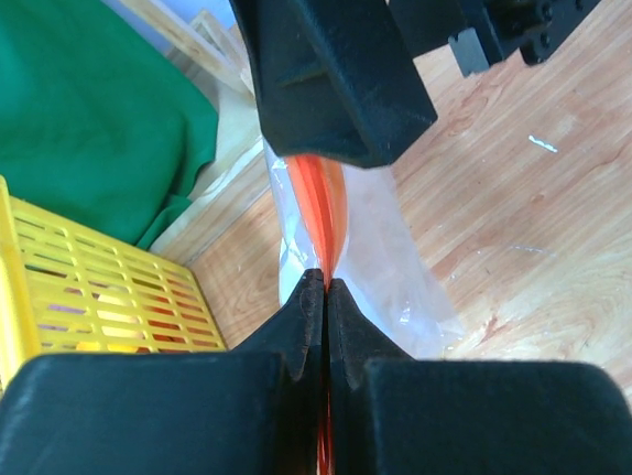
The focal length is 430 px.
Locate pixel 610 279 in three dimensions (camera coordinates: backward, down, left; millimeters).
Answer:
(-306, 31, -216)

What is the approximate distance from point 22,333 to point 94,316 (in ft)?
0.26

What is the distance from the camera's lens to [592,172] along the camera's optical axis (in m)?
0.33

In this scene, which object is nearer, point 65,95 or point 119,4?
point 65,95

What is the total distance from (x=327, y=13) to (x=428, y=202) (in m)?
0.32

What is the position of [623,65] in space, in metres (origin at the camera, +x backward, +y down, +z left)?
(-0.331, -0.138, -0.247)

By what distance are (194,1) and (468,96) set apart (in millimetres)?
381

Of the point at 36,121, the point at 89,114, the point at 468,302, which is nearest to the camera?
the point at 468,302

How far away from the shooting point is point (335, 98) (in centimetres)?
11.1

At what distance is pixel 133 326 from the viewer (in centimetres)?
35.1

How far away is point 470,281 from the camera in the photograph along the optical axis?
355 millimetres

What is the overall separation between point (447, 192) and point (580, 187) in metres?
0.10

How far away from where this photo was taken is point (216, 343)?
1.458 feet

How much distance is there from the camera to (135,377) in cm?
3.4

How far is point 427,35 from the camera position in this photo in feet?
0.55

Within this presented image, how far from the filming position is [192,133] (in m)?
0.53

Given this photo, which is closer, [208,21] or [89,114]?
[89,114]

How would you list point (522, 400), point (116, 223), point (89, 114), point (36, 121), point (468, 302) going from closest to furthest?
point (522, 400) → point (468, 302) → point (36, 121) → point (89, 114) → point (116, 223)

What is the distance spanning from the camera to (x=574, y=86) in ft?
1.14

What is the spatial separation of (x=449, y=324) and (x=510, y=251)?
77mm

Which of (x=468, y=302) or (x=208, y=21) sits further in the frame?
(x=208, y=21)

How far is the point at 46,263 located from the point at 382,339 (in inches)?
12.03

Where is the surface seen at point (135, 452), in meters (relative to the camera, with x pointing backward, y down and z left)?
(-0.031, 0.015, 0.013)
